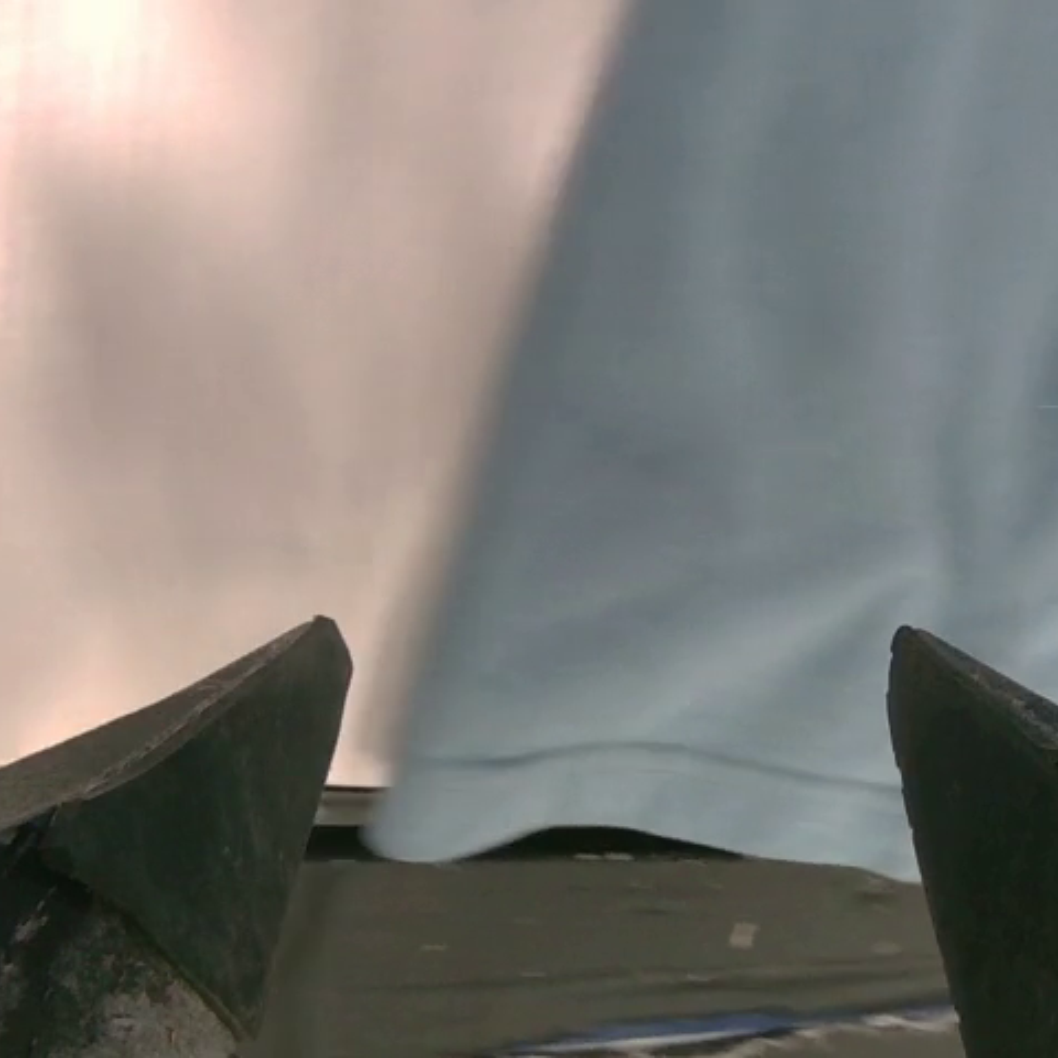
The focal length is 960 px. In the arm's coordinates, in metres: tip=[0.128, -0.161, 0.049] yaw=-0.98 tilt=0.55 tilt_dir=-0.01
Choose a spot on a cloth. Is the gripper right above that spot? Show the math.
Cloth: pixel (1032, 314)
Where the gripper would land: (541, 542)
Error right in the picture: about 0.106 m
Error up in the picture: about 0.039 m
Picture right, in the arm's axes = (cos(yaw), sin(yaw)) = (cos(-0.98), sin(-0.98)) = (0.557, -0.830)
Picture up, in the arm's axes = (-sin(yaw), cos(yaw)) = (0.830, 0.557)
Move = error right * picture right + error up * picture up = 0.106 * (0.557, -0.830) + 0.039 * (0.830, 0.557) = (0.091, -0.066) m
Target = tip + move = (0.128, -0.161) + (0.091, -0.066) = (0.219, -0.227) m
Length of the move = sqrt(0.091^2 + (-0.066)^2) = 0.112 m
Lined up (within 0.02 m)? 0.112 >= 0.02, so no
